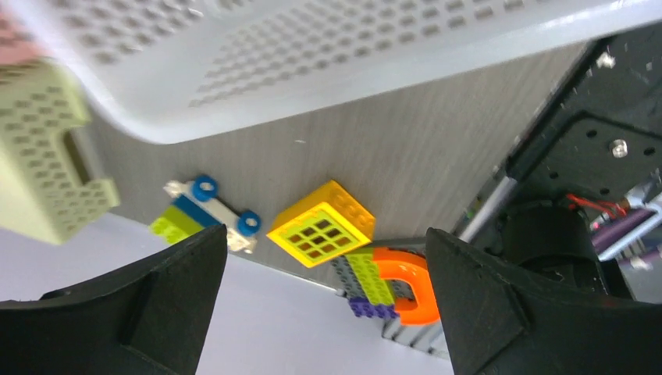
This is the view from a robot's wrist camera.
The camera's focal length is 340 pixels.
Operator: What does the yellow block at pixel column 322, row 228 measure across?
Options: 6.9 centimetres | 3.9 centimetres | 2.2 centimetres
Robot: 6.9 centimetres
Operator: Estimate how far the yellow block at pixel column 322, row 228 lies from the white basket at pixel column 193, row 68 in the physical scene.
Options: 8.6 centimetres | 18.4 centimetres | 4.0 centimetres | 1.9 centimetres
Robot: 18.4 centimetres
Operator: Depth estimate for the yellow block at pixel column 322, row 228, please.
Options: 19.9 centimetres | 33.4 centimetres
Robot: 33.4 centimetres
